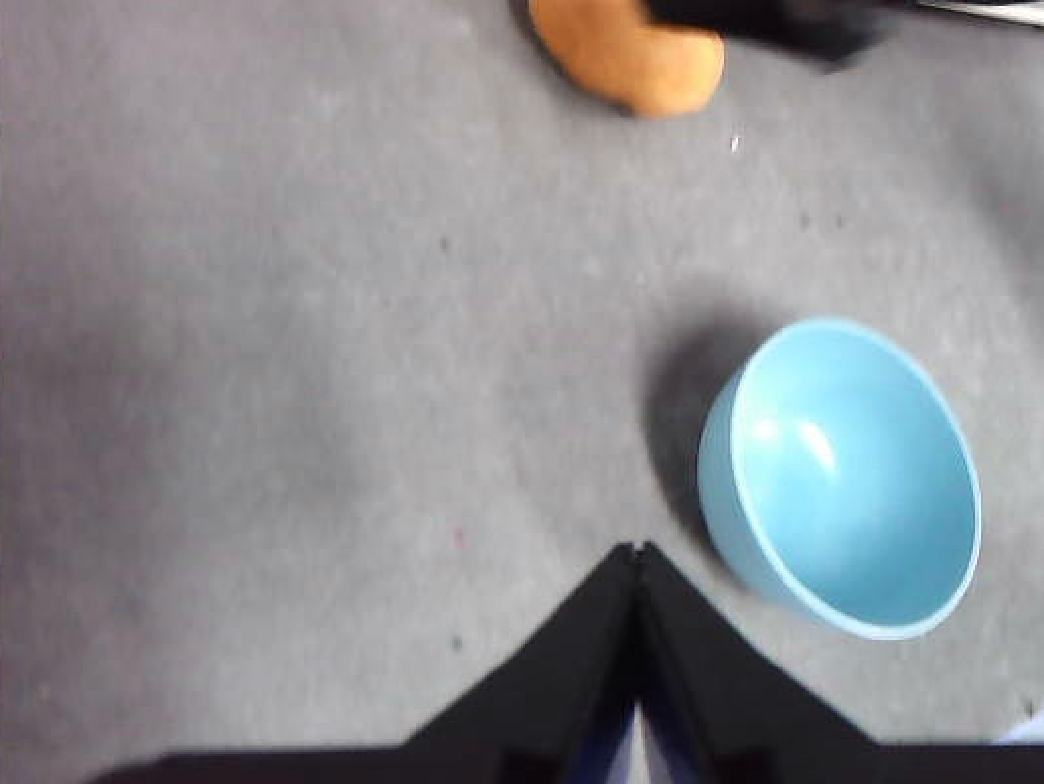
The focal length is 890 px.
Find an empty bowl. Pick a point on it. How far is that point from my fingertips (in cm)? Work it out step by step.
Where the fingertips would meet: at (641, 607), depth ~ 12.3 cm
Empty bowl: at (847, 480), depth ~ 38.4 cm
Forward = object depth - fingertip depth = 38.4 - 12.3 = 26.1 cm
Right of the fingertips ~ 9.0 cm
Down from the fingertips ~ 0.8 cm
Total distance = sqrt(forward**2 + right**2 + down**2) = sqrt(26.1**2 + 9.0**2 + 0.8**2) = 27.6 cm
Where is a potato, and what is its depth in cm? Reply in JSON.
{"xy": [620, 24], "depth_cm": 37.1}
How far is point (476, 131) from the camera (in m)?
0.369
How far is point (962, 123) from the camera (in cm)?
54.4
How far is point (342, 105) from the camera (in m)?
0.342
